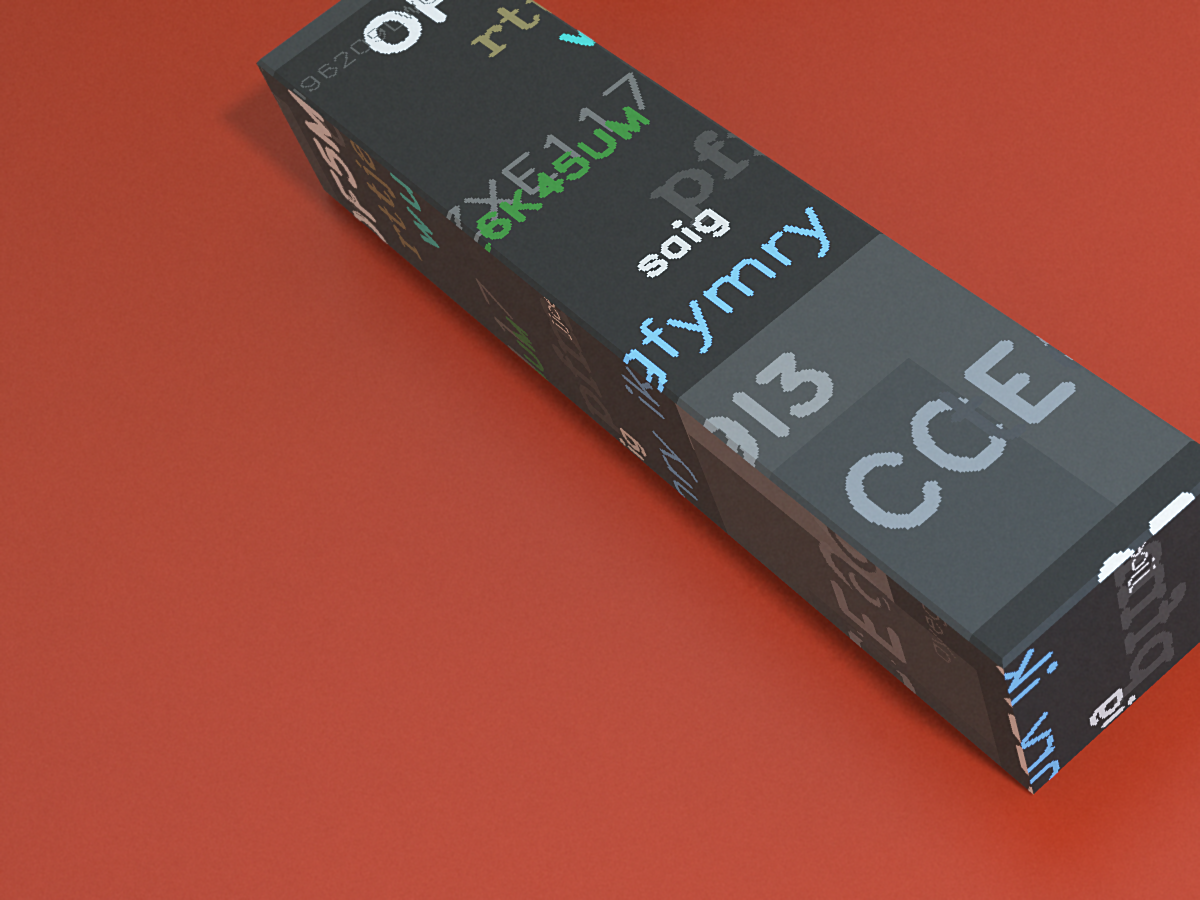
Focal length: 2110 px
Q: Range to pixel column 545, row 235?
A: 33.6 cm
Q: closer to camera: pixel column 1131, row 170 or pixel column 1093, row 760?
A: pixel column 1093, row 760
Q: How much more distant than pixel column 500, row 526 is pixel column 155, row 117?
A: 9.2 cm
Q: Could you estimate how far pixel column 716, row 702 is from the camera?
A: 31.6 cm
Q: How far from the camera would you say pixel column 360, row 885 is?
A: 31.4 cm
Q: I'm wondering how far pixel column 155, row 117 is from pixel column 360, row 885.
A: 19.3 cm
